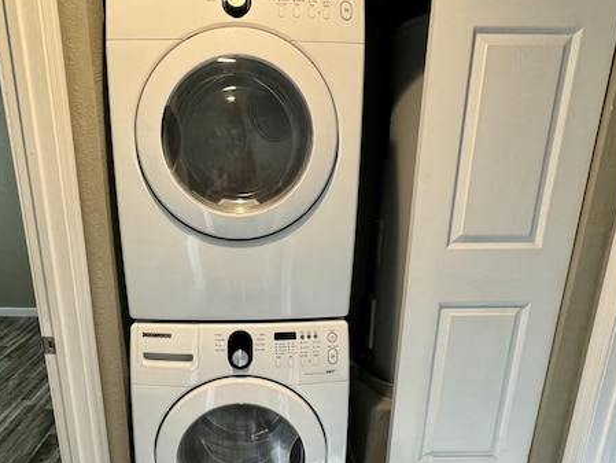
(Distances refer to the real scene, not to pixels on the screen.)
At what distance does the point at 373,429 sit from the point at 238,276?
0.85 m

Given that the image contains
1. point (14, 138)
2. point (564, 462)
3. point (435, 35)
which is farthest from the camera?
point (564, 462)

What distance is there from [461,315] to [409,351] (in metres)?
0.18

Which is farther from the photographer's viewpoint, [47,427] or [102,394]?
[47,427]

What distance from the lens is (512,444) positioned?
4.67ft

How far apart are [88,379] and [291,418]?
1.89ft

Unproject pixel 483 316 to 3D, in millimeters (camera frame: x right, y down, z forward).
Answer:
(503, 253, 1338)

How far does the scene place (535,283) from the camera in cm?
133

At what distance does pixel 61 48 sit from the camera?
100 centimetres

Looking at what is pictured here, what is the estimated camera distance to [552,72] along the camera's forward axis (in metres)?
1.22

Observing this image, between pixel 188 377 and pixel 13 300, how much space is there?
3006 millimetres

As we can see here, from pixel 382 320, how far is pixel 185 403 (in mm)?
811

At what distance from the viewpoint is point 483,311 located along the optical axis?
1.34 metres

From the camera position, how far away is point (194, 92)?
1.11 metres

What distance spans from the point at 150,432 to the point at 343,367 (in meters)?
0.57

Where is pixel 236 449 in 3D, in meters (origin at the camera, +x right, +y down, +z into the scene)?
(-0.22, 0.68, 1.32)

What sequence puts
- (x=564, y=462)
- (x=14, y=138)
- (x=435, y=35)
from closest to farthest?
(x=14, y=138) < (x=435, y=35) < (x=564, y=462)

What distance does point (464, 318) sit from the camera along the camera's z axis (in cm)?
133

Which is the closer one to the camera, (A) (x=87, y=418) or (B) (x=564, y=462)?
(A) (x=87, y=418)

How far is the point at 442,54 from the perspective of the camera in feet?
3.89

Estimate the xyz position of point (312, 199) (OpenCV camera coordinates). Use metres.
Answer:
(0.01, -0.07, 1.11)

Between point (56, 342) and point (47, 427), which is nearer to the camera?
point (56, 342)

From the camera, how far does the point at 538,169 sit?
1.27m
